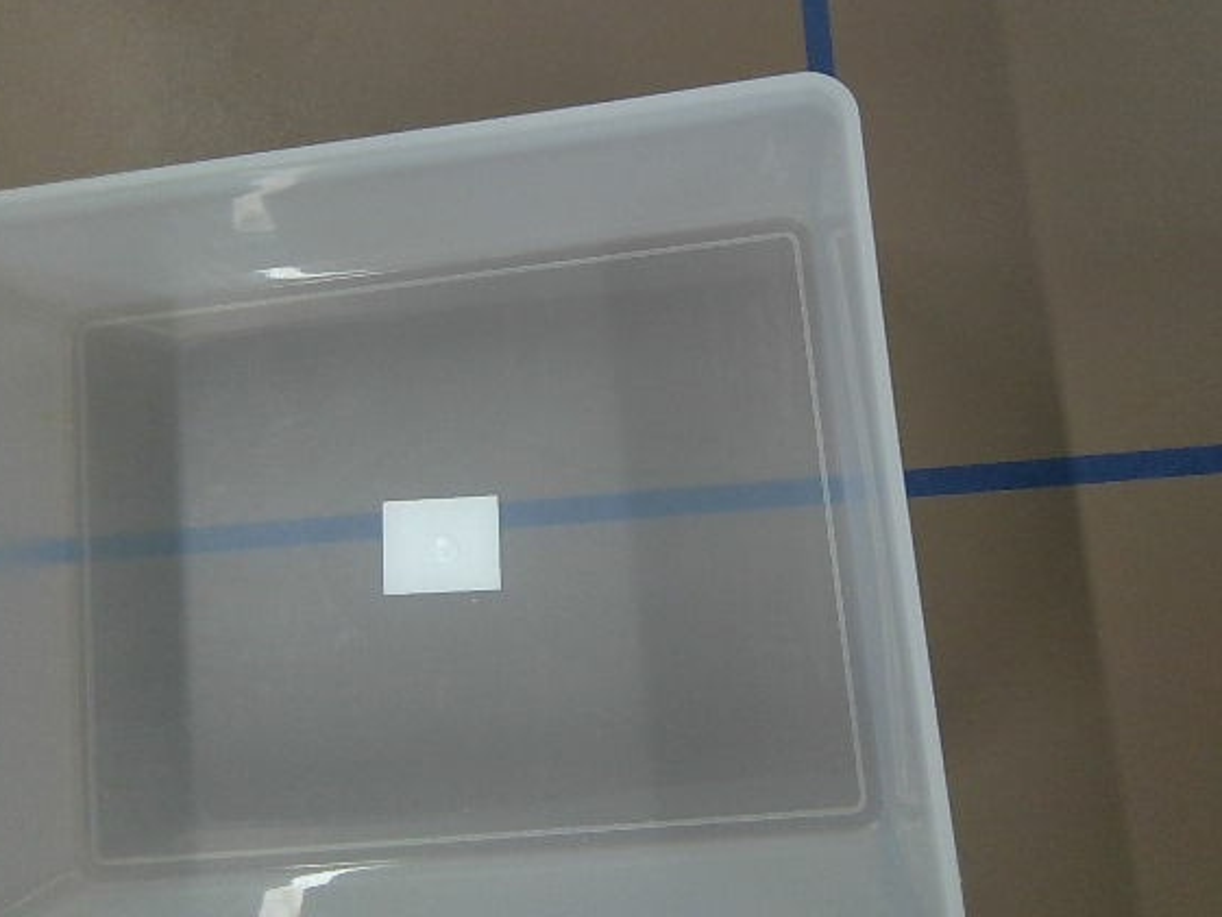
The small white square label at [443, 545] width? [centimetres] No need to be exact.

5 centimetres.

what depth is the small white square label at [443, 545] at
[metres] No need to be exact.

0.38 metres.

